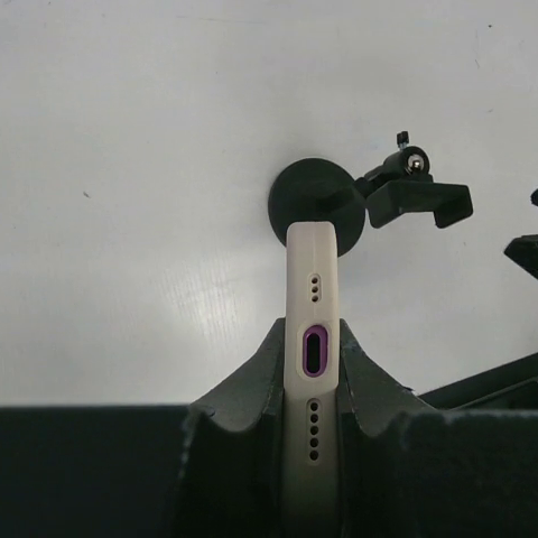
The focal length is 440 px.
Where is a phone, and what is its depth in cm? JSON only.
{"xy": [309, 454], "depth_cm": 9.0}
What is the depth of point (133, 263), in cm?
40.2
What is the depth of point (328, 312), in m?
0.104
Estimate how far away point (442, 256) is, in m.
0.558
